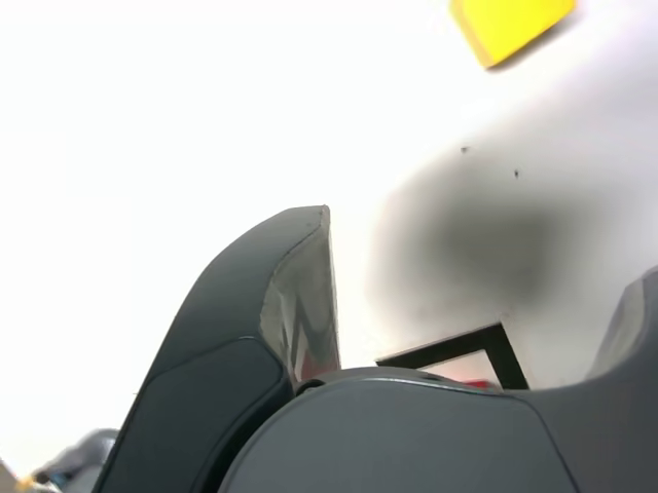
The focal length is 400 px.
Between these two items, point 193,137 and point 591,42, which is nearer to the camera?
point 591,42

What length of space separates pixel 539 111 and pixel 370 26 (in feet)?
0.359

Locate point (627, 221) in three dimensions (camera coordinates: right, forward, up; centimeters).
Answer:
(18.3, 24.0, 1.6)

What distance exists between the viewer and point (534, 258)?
25.9 centimetres

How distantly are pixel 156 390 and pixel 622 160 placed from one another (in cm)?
26.8

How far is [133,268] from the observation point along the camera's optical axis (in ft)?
1.076

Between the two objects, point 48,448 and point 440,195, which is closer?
point 440,195

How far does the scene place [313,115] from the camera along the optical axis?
0.843 feet

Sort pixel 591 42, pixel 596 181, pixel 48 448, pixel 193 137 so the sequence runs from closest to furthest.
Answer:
pixel 591 42
pixel 596 181
pixel 193 137
pixel 48 448

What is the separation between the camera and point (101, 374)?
1.242ft

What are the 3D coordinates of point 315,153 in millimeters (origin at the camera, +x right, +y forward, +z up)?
(-7, 265, 62)

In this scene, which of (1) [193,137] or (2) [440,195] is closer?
(2) [440,195]

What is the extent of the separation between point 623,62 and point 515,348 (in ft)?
0.614

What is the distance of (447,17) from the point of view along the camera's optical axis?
0.733 ft

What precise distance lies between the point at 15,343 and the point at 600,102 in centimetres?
51.6

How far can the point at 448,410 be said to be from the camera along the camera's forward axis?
0.183 feet

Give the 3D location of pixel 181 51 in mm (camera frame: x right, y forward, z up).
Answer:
(-94, 260, 128)

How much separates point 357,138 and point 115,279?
0.233 metres

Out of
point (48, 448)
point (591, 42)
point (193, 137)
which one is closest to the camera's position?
point (591, 42)

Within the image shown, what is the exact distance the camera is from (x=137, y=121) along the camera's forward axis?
0.283 meters

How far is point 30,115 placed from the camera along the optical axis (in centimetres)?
29.8

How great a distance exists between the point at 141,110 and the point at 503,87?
23.7 cm

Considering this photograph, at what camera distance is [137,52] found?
0.266 m
